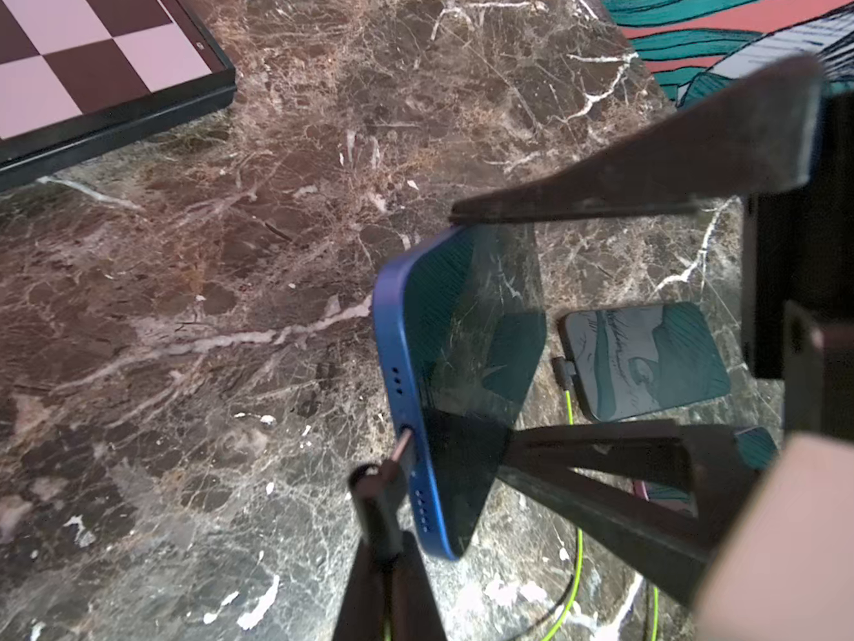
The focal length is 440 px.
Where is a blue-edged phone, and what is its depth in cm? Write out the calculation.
Pixel: (460, 329)
Edge pixels: (447, 230), (484, 503)
Size in the image = √((484 − 447)² + (503 − 230)²) = 275 px
Physical size ≈ 7.0 cm
Distance from the camera = focal length × physical size / size in the image = 440 × 7.0 / 275 = 11.2 cm
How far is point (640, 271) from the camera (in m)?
0.354
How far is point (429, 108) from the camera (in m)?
0.321
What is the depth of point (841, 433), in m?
0.076
